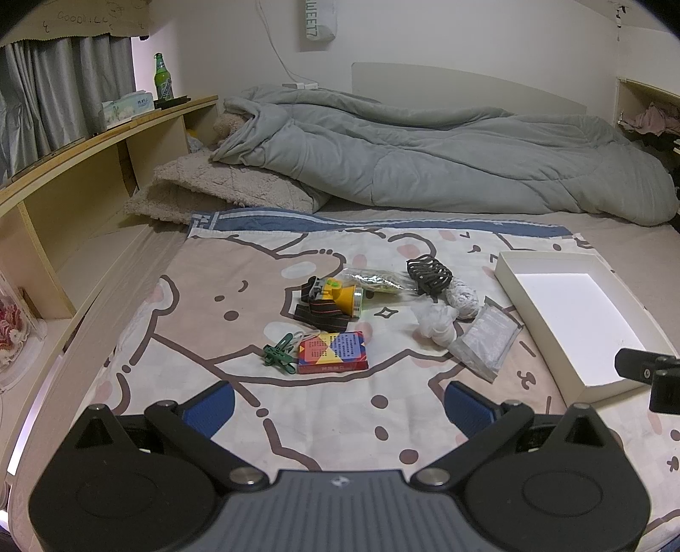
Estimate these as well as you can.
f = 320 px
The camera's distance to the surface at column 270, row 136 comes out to 0.663 meters.
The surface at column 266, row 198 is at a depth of 0.688 meters.
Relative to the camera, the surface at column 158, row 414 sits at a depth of 0.081 meters.
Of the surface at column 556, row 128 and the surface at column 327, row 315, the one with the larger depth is the surface at column 556, row 128.
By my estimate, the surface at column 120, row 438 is 0.064 meters from the camera.
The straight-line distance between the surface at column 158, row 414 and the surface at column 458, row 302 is 0.448 meters.
